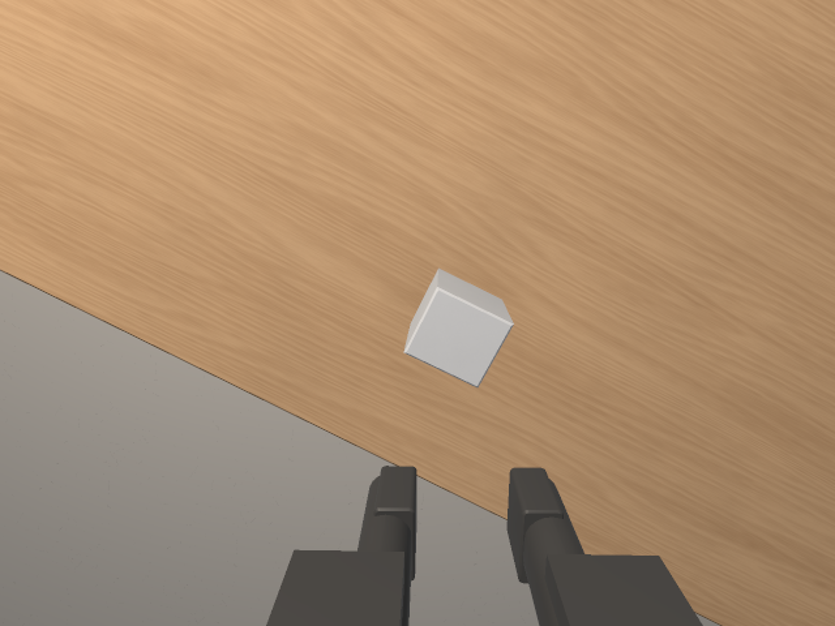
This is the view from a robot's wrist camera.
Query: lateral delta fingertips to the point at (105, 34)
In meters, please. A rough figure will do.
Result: left 0.16 meters
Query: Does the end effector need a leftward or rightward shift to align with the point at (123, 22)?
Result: left
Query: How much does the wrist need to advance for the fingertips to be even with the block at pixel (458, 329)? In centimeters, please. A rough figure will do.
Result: approximately 9 centimeters
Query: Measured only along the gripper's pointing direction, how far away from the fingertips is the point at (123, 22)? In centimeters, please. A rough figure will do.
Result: approximately 14 centimeters
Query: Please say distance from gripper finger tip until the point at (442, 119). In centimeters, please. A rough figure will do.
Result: approximately 18 centimeters
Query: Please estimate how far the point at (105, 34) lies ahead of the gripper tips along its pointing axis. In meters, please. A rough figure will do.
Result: approximately 0.14 meters
